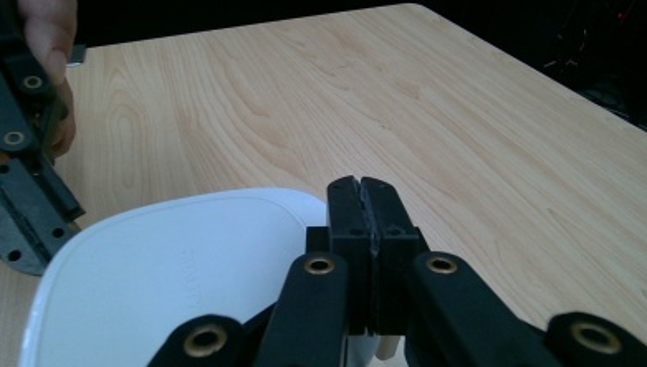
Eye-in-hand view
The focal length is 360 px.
z offset the spot at pixel 417,63 from the white lid at 159,290: 14.2 inches
3D dist the spot at pixel 429,349 to the spot at pixel 359,66: 15.9 inches
the spot at pixel 249,182 distance to camera: 11.4 inches
the spot at pixel 141,73 z-depth: 15.7 inches
3D distance between the spot at pixel 249,182 and the white lid at 159,290: 8.3 inches
depth of the spot at pixel 584,194: 11.6 inches
the spot at pixel 386,60 observed depth: 17.5 inches
the spot at pixel 359,66 camera range: 17.0 inches
